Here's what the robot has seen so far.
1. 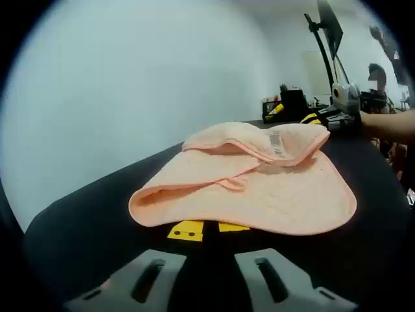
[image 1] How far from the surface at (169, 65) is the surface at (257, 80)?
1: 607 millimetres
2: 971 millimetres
2
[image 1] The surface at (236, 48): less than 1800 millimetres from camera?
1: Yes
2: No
1
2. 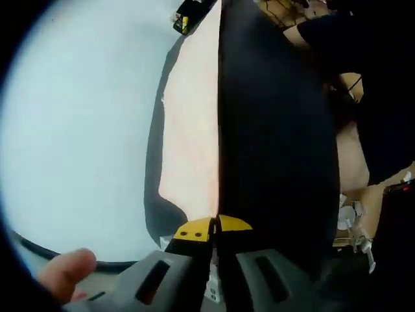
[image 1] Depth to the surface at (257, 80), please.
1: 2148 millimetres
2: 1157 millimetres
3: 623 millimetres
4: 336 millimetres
2
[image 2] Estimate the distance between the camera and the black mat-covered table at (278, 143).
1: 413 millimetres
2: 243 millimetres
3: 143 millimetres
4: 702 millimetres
3
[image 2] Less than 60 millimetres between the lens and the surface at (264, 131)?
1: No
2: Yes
1
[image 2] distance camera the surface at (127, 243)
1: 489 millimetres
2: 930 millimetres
1
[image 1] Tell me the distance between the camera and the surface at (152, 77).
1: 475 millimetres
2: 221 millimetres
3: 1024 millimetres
1
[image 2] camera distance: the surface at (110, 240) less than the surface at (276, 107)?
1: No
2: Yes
1
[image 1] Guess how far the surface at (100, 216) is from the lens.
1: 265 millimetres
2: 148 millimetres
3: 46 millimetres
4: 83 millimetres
2
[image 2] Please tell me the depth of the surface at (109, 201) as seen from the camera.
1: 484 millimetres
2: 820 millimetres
1
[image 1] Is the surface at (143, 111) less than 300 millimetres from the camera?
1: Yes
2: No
2
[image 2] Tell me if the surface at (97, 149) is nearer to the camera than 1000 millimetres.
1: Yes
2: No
1
